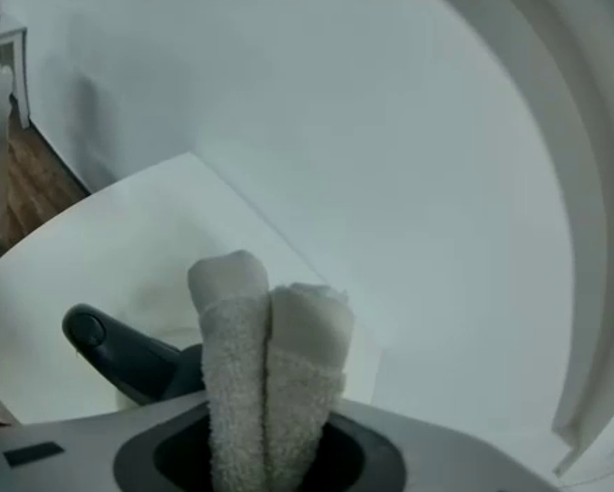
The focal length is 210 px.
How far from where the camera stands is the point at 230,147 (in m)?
0.45

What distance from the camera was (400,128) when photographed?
0.32 metres

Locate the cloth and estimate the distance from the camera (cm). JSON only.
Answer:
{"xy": [265, 374], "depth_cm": 6.6}

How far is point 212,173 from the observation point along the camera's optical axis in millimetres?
493

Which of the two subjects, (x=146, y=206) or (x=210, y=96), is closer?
(x=146, y=206)

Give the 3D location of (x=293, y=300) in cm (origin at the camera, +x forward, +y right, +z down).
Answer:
(7.4, -0.4, 2.0)

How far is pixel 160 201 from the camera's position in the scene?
0.36m

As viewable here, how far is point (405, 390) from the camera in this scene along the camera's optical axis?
625 mm

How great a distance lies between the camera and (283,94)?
1.161 feet

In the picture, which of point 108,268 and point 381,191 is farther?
point 381,191

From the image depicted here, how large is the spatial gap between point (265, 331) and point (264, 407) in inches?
1.12

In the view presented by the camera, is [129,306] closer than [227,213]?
Yes

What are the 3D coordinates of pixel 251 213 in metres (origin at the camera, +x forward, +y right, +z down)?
(0.509, -0.134, -0.082)

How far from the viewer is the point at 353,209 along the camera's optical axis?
419mm

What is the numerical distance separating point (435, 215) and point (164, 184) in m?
0.53

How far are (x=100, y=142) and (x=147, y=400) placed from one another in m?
1.09

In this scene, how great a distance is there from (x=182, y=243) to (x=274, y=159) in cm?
25.0

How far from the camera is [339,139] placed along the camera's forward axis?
36.3 cm
